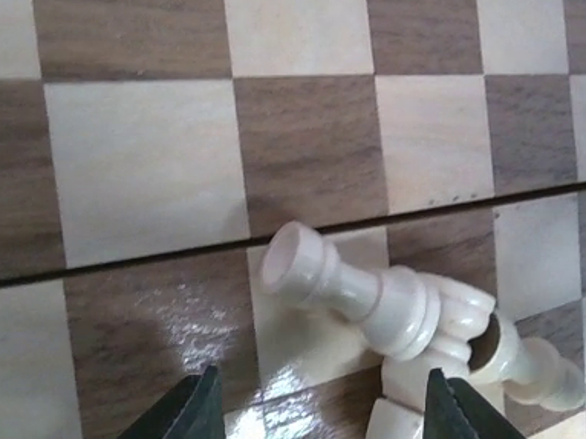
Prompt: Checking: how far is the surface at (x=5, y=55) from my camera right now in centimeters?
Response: 8.8

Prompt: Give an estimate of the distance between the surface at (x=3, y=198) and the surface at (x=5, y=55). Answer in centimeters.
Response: 2.1

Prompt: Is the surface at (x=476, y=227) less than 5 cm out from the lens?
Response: No

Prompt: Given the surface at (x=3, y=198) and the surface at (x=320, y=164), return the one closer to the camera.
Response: surface at (x=3, y=198)

